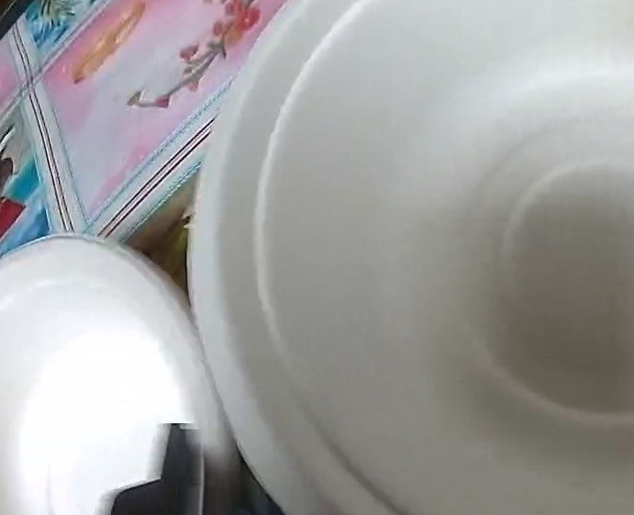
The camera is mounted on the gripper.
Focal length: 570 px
[request] Quick one: the surface at x=217, y=100 nearer the lens than the surface at x=65, y=388?
[reply] no
[request] Please report the distance between the lens and the surface at x=626, y=330. (Unit: millimetres)
[reply] The depth is 115 mm.
[request] hey which is further back, the surface at x=279, y=242 or the surface at x=55, y=386
[reply] The surface at x=55, y=386, I'd say.
[request] How far back from the lens is the surface at x=547, y=107, in millimetres?
[reply] About 134 mm.
